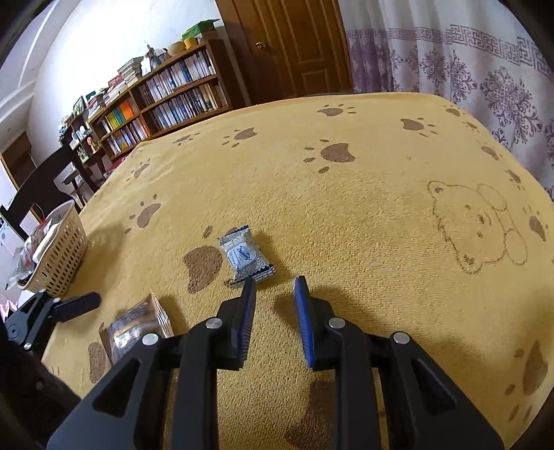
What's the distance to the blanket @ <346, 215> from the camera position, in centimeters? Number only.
16.1
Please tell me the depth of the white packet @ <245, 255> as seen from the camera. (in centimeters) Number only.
14.3
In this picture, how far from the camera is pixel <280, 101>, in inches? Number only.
15.0
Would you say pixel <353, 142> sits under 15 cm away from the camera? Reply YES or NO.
NO.
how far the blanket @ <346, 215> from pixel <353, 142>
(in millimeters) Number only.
120
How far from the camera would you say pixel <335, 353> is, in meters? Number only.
0.063
